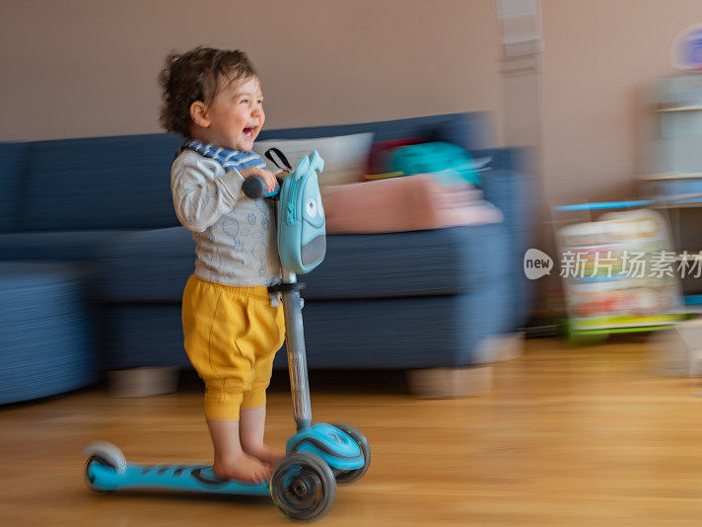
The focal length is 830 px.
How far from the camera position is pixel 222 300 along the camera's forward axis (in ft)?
4.40

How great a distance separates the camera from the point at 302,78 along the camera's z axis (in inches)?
135

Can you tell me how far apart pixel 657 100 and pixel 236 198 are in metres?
2.26

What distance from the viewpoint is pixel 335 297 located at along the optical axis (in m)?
2.10

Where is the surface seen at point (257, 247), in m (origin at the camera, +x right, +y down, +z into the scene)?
(-0.15, -0.03, 1.36)

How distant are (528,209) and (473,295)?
2.78 feet

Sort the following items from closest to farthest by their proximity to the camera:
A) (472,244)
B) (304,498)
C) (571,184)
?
(304,498), (472,244), (571,184)

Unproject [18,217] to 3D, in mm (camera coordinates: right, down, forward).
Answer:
(-1277, -176, 3169)

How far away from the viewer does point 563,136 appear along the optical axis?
10.6 ft

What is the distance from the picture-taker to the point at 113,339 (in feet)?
7.38

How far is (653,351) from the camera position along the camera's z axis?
2531 mm

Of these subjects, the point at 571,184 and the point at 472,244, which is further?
the point at 571,184

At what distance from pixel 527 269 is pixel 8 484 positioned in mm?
2001

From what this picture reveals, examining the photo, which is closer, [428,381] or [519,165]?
[428,381]

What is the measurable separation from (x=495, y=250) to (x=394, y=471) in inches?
34.5

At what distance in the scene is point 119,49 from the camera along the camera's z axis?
364cm

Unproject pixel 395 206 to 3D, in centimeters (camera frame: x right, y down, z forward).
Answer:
(11, -14, 208)

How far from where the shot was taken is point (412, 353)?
206 centimetres

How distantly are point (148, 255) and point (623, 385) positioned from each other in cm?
127

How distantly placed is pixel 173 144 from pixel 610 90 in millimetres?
1667

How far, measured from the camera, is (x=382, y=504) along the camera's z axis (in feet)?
4.37

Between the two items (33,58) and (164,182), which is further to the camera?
(33,58)

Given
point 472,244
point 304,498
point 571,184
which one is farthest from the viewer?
point 571,184
